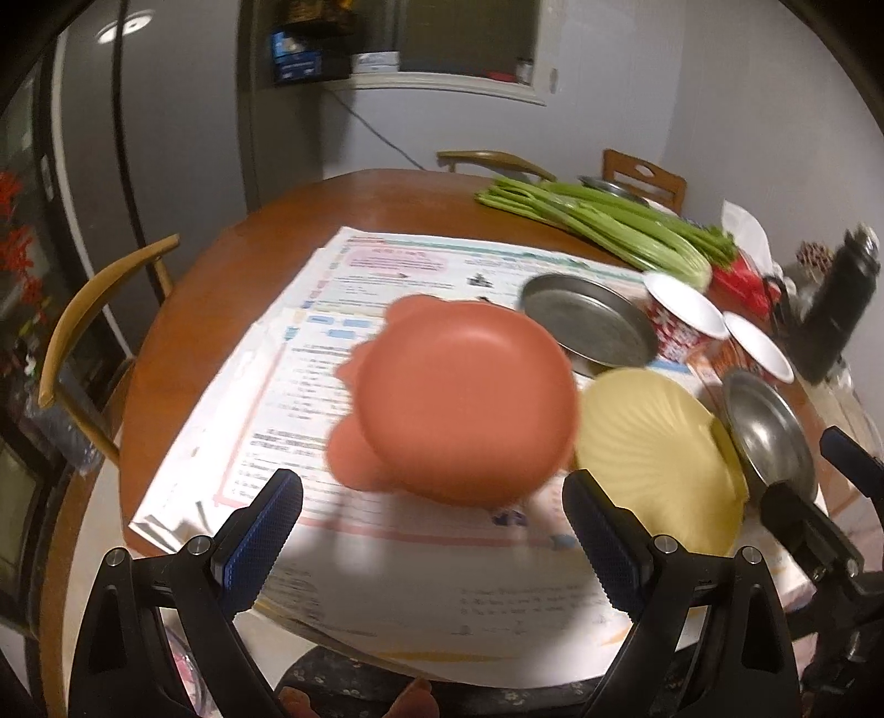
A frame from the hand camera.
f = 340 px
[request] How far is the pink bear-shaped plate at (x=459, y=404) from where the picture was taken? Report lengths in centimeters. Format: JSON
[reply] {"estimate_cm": 21.3}
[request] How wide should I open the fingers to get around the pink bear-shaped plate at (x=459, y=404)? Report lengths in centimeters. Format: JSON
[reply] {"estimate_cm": 13.6}
